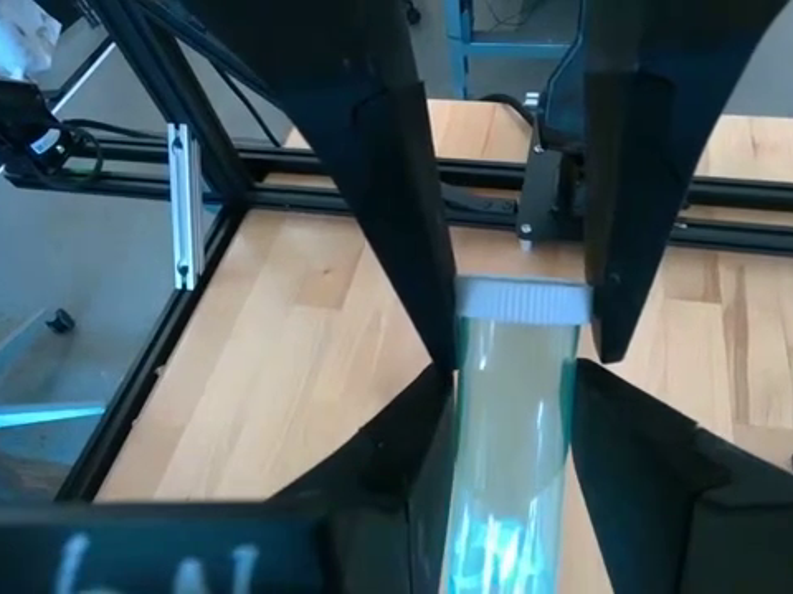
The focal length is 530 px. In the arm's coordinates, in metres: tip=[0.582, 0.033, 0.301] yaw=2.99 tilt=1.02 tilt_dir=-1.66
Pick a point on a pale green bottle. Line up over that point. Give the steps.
Pale green bottle: pixel (512, 414)
Where the gripper would land: (519, 382)
Offset right in the image ≈ -0.001 m
Offset up in the image ≈ -0.011 m
Image right, in the arm's axes = (cos(yaw), sin(yaw)) = (cos(2.99), sin(2.99)) = (-0.989, 0.151)
Image up, in the arm's axes = (-sin(yaw), cos(yaw)) = (-0.151, -0.989)
Move = offset right × image right + offset up × image up = -0.001 × (-0.989, 0.151) + (-0.011) × (-0.151, -0.989) = (0.003, 0.011) m
Goal = tip + move = (0.582, 0.033) + (0.003, 0.011) = (0.585, 0.044) m
Length of the move = √(0.003² + 0.011²) = 0.011 m
Lined up to begin with (within 0.02 m)? 0.011 < 0.02, so yes
